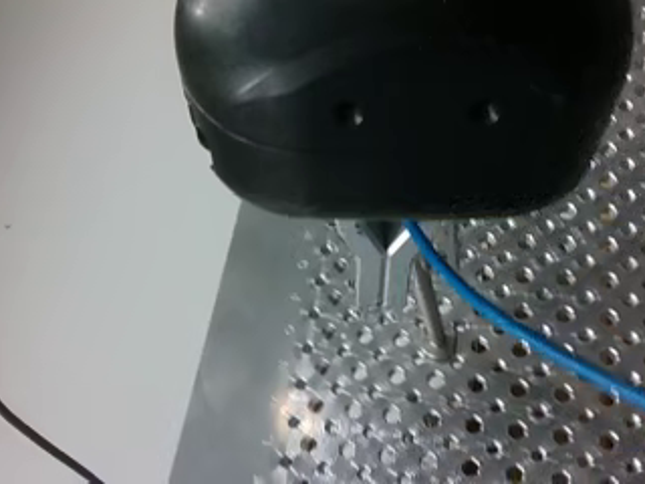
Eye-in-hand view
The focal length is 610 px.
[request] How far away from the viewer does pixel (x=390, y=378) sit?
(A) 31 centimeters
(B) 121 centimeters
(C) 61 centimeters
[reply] (A) 31 centimeters
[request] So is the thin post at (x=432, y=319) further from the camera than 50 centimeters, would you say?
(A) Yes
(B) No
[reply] (B) No
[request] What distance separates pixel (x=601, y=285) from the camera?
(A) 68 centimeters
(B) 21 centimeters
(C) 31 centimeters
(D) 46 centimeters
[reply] (C) 31 centimeters
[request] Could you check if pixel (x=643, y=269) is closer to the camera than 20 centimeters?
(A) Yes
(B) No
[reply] (B) No
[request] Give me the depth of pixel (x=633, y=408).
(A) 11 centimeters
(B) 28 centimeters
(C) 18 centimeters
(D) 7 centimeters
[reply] (B) 28 centimeters
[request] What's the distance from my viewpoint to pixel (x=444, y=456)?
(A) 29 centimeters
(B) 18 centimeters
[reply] (A) 29 centimeters
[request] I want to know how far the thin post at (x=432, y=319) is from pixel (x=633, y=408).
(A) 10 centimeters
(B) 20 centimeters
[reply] (A) 10 centimeters
